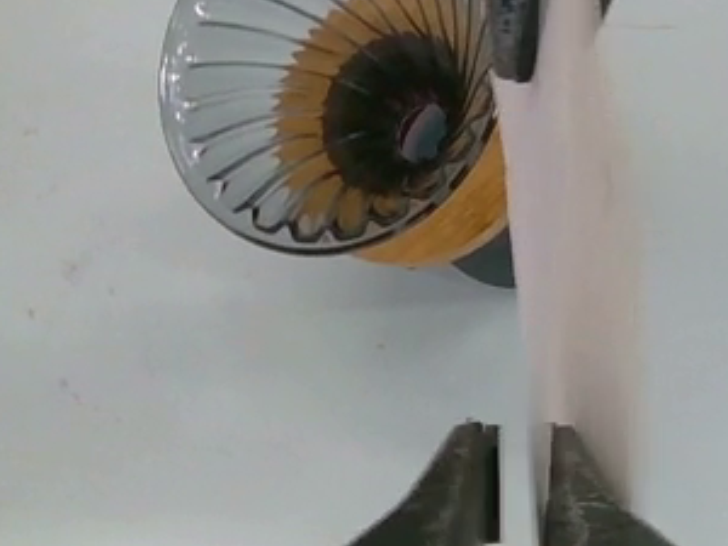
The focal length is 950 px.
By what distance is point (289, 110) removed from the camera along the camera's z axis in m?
0.324

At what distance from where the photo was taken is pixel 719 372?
407 mm

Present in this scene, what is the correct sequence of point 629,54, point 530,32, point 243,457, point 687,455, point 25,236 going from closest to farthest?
point 530,32, point 687,455, point 629,54, point 243,457, point 25,236

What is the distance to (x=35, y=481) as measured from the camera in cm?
55.8

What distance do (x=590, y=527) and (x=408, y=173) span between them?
236mm

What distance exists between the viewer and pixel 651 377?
1.378 feet

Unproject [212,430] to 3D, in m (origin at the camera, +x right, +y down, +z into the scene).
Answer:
(-0.078, 0.083, 0.514)

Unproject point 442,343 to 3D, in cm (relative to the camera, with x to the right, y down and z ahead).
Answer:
(3.9, 3.5, 46.5)

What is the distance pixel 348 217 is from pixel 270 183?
3.1 cm

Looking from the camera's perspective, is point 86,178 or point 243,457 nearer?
point 243,457

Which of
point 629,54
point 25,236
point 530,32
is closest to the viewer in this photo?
point 530,32

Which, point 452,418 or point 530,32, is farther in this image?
point 452,418

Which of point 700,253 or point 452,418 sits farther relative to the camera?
point 452,418

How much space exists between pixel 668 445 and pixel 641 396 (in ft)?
0.083

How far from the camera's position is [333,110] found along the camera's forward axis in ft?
1.099

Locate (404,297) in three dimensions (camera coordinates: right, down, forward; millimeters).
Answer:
(21, 12, 476)

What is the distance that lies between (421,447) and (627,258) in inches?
5.36

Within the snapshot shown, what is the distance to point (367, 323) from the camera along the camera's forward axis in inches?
19.02

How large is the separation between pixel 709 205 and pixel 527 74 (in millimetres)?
322

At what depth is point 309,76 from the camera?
1.077 feet

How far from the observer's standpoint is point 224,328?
20.39 inches

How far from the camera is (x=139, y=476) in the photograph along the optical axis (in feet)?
1.737

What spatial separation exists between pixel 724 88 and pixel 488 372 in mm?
173
